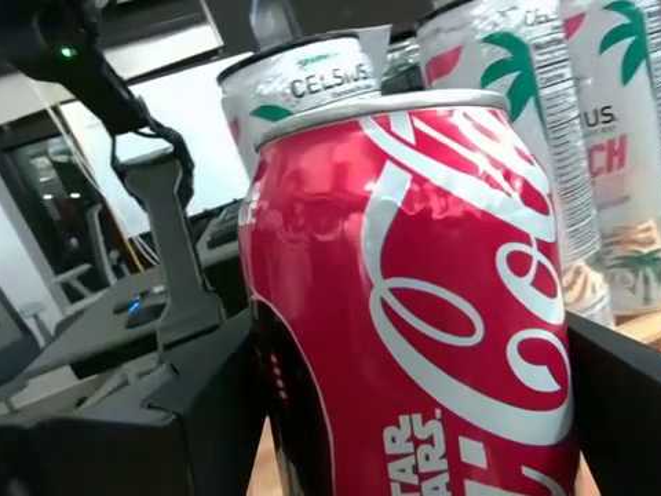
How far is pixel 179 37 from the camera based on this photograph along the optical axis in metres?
3.085

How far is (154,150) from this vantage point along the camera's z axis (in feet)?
1.895

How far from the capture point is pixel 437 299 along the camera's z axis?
6.9cm

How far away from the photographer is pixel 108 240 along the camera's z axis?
282.0cm

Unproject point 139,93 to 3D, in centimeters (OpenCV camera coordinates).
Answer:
(-120.1, -98.7, 296.7)

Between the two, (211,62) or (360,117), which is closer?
(360,117)

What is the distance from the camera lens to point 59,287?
3.192m

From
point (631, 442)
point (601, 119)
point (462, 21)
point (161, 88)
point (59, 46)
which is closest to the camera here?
point (631, 442)

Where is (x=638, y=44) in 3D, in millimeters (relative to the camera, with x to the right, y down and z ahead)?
(124, -82, 165)

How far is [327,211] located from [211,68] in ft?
10.647

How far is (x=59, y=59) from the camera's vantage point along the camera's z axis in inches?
14.48

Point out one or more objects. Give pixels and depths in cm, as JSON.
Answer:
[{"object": "red cola can", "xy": [411, 303], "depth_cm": 6.9}]

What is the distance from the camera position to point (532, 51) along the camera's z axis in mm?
150

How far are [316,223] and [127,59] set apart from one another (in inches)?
137.36

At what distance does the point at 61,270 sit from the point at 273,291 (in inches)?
146.41

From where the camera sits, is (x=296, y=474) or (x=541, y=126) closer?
(x=296, y=474)

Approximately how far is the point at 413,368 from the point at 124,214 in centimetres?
314.0

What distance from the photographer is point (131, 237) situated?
2838 millimetres
